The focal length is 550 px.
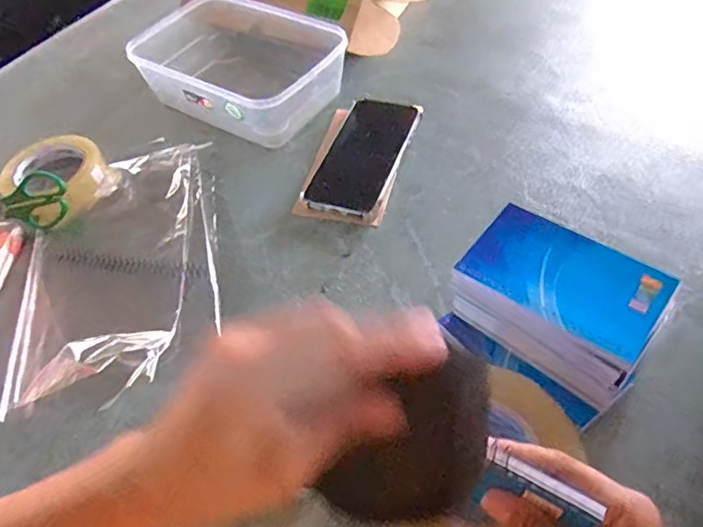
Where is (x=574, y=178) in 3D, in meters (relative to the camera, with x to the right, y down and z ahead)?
(0.225, -0.086, 0.559)

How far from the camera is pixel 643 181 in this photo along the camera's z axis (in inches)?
21.51

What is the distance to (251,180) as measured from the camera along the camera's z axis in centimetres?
59.0

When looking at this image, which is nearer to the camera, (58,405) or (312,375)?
(312,375)

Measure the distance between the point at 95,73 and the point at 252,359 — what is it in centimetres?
69.7

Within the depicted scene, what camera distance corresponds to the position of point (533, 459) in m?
0.265

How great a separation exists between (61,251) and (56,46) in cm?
44.9

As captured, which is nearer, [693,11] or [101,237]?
[101,237]

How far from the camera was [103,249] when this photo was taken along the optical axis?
548mm

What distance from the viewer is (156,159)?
24.29 inches

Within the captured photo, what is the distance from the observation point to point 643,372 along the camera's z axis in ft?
1.373

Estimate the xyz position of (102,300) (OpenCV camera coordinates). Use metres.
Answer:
(-0.230, 0.034, 0.510)

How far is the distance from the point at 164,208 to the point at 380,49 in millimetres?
343

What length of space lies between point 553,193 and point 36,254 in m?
0.520

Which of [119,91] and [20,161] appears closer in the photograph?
[20,161]

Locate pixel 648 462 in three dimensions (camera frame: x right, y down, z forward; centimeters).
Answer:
(20.5, 13.7, 38.3)

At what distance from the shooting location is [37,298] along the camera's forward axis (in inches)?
20.32

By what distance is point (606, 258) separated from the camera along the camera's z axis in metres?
0.396

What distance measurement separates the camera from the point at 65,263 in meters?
0.543

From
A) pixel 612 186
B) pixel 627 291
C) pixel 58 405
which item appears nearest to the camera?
pixel 627 291

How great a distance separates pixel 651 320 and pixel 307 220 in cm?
31.2

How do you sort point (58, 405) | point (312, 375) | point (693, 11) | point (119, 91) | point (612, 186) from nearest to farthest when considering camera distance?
point (312, 375)
point (58, 405)
point (612, 186)
point (119, 91)
point (693, 11)

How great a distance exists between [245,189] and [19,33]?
945mm
